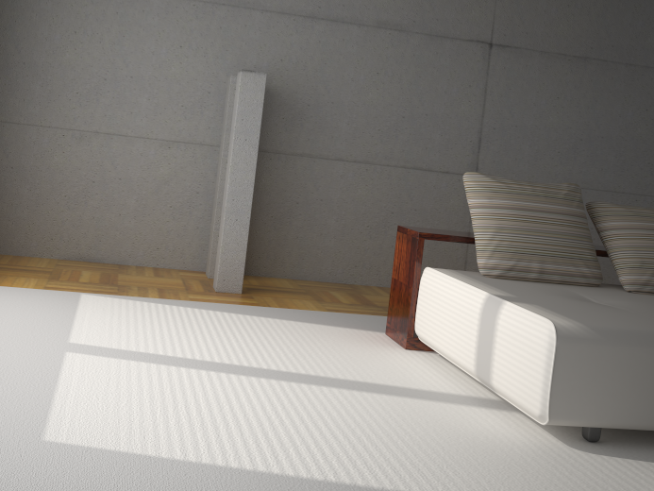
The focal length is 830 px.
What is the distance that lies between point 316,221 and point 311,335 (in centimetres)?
231

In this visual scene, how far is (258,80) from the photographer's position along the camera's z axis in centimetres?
618

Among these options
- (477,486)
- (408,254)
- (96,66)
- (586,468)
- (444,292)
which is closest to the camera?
(477,486)

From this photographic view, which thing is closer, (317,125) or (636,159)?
(317,125)

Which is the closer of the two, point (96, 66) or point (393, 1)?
point (96, 66)

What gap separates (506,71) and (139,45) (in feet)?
11.0

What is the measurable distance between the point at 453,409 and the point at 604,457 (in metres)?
0.70

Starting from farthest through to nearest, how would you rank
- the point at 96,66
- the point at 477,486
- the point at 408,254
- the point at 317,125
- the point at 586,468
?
1. the point at 317,125
2. the point at 96,66
3. the point at 408,254
4. the point at 586,468
5. the point at 477,486

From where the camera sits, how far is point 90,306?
5.26 metres

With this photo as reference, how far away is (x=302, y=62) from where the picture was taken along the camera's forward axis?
7200mm

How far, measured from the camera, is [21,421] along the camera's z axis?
3.13 metres

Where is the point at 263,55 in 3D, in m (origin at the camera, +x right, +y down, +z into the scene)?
(-0.55, -1.65, 7.11)

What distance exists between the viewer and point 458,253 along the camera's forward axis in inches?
306

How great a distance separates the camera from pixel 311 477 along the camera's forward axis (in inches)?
117

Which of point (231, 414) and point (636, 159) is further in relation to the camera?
point (636, 159)

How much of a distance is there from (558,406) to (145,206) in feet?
14.2

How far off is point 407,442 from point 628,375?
102 cm

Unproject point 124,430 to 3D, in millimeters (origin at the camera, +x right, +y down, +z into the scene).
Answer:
(-762, 687, 3187)

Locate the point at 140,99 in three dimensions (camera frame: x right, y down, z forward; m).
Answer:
(-1.58, -1.23, 6.91)

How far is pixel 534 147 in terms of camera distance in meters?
7.82

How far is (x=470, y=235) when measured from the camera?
533 cm

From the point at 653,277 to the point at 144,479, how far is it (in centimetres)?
343

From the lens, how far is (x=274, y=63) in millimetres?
7145
